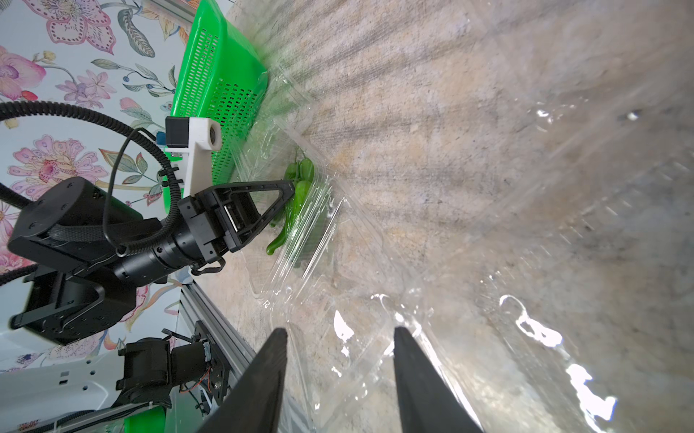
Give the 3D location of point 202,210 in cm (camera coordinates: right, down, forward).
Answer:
(-13.2, 0.2, 23.7)

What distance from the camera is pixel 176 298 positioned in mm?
738

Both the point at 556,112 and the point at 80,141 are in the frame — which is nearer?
the point at 556,112

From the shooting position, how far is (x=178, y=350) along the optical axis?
1.533 feet

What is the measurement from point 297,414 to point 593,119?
369 millimetres

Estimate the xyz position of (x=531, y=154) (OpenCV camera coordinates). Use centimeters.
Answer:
(12.1, -3.1, 15.2)

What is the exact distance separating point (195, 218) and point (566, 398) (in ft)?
0.948

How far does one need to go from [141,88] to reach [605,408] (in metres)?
0.925

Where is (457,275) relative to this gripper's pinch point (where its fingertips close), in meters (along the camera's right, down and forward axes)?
(0.086, -0.005, 0.081)

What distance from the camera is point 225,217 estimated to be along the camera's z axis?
0.780 feet

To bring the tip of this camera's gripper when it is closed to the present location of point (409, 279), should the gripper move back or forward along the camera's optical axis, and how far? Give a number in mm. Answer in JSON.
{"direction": "forward", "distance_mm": 108}

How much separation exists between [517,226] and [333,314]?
18.8 cm

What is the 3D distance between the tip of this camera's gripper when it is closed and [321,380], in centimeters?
21.3

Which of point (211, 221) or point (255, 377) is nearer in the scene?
point (255, 377)

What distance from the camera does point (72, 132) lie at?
0.563 m

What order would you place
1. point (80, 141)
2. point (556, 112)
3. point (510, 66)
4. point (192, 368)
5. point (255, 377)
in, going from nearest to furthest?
point (255, 377) < point (556, 112) < point (510, 66) < point (192, 368) < point (80, 141)

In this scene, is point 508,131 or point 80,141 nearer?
point 508,131

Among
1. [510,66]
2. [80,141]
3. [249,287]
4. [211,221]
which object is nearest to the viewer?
[510,66]

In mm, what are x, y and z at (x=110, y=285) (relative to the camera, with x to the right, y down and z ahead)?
(-225, 72, 239)

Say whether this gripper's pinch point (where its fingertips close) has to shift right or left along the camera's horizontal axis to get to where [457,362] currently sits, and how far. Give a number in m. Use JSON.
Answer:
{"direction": "right", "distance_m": 0.083}

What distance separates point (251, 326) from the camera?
0.395 metres

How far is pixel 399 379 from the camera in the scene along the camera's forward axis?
0.089 metres

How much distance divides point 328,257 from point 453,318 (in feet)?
0.463

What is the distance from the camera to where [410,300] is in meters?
0.200

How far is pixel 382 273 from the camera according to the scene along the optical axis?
0.730 ft

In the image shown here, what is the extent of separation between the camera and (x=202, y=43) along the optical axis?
52.5 cm

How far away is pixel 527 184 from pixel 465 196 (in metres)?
0.037
